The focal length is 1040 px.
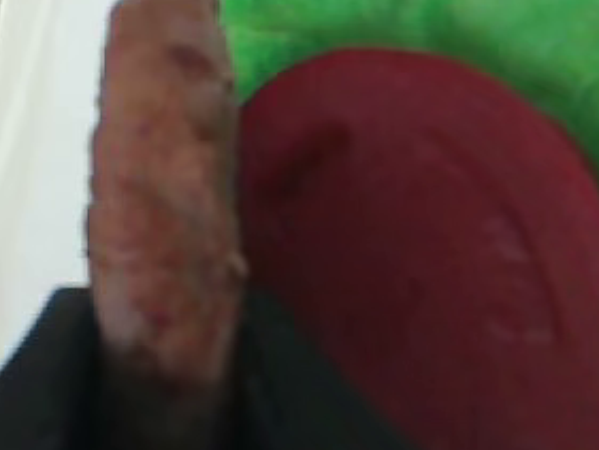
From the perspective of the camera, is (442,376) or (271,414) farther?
(442,376)

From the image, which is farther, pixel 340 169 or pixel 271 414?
pixel 340 169

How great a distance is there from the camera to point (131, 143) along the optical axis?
0.095 metres

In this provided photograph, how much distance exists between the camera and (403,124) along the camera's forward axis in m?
0.157

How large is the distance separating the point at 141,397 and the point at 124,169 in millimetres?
21

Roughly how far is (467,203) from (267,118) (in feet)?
0.116

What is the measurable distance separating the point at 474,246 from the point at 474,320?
10mm

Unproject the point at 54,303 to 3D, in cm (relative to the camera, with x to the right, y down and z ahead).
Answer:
(-2.6, 0.9, 11.1)

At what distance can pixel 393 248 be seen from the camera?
15.9 centimetres

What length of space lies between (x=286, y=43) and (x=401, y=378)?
59 mm

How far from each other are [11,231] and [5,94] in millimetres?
33

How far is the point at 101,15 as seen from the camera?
228 millimetres

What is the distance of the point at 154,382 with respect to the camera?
0.315 feet

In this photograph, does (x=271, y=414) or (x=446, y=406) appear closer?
(x=271, y=414)

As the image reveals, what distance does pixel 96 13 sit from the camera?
228 millimetres

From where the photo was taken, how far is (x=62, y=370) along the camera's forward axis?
0.095 meters

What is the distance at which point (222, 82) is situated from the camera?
0.333 feet

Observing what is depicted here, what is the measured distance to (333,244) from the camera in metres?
0.165

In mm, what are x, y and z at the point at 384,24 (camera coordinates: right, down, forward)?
(14, -32, 169)

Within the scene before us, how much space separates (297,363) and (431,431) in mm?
63

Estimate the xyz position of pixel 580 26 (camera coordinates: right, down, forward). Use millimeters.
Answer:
(39, -28, 151)
